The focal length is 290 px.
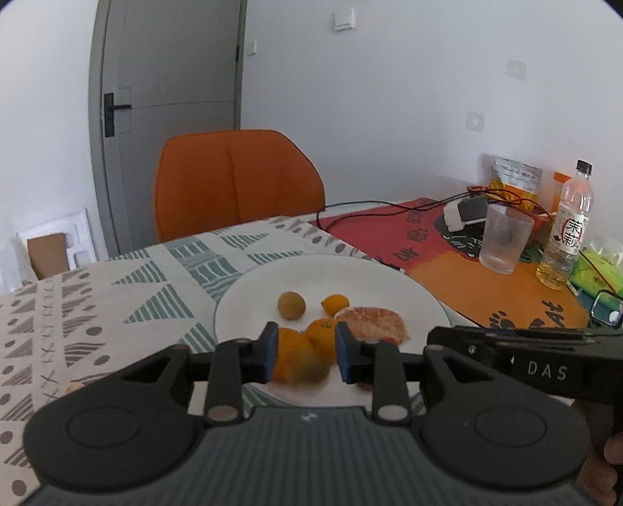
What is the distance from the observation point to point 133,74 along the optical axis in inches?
41.33

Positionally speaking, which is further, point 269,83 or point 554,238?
point 269,83

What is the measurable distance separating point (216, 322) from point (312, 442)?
18.7 centimetres

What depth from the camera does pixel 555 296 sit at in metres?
0.350

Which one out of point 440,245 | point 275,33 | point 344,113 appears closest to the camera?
point 440,245

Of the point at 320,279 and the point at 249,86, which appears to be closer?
the point at 320,279

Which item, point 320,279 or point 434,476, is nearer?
point 434,476

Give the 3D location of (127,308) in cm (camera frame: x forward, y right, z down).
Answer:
(27.2, -20.1, 5.3)

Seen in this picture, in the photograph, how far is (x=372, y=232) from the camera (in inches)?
20.64

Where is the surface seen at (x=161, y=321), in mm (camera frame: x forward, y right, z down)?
(263, -150, 63)

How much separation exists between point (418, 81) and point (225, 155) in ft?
2.008

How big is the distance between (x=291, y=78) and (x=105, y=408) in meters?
1.381

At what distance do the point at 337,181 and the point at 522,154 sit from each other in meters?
0.709

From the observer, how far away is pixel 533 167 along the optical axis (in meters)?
0.517

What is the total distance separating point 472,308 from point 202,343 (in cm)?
31.5

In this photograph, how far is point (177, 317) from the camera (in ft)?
0.887

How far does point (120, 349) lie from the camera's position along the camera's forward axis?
22.0cm

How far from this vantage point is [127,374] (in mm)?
70

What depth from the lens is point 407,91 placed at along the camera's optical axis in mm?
750

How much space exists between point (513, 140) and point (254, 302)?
2.384 ft

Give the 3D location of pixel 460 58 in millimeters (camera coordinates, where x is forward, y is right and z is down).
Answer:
(575, 422, -561)

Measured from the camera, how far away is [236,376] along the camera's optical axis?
76 millimetres

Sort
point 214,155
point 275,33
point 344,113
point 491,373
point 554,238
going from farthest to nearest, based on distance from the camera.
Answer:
point 275,33 → point 344,113 → point 214,155 → point 554,238 → point 491,373
